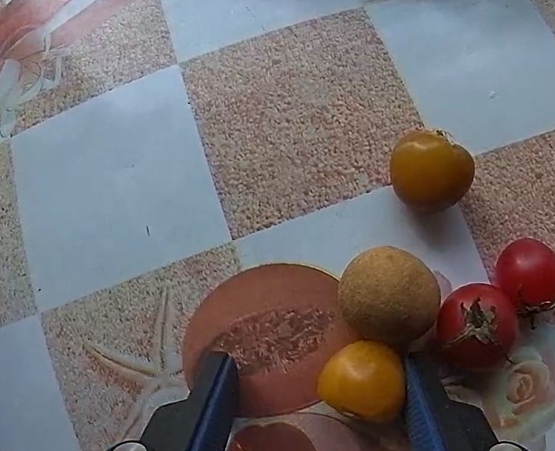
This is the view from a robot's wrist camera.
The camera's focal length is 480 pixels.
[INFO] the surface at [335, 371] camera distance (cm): 11
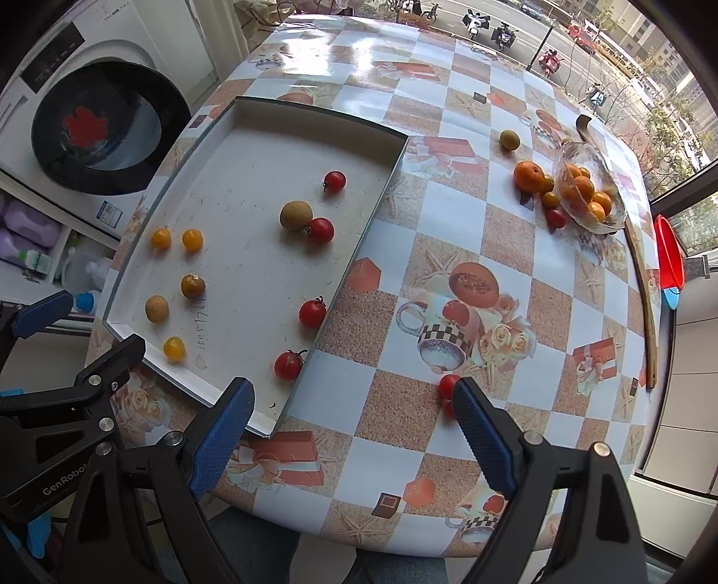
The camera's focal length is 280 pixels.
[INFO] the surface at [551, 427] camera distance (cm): 21
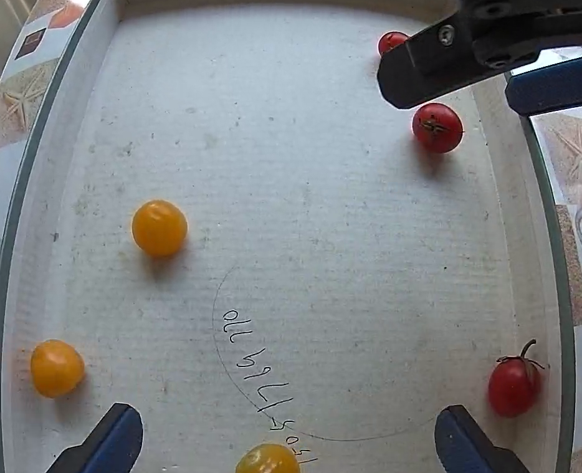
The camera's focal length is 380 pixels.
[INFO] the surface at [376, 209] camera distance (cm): 15
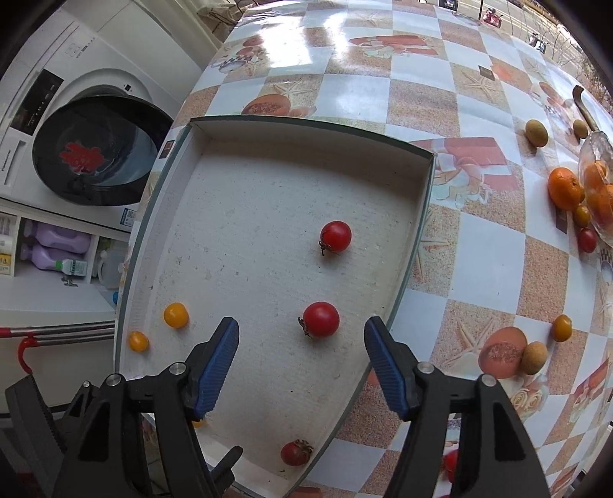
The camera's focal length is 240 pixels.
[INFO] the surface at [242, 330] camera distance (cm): 17
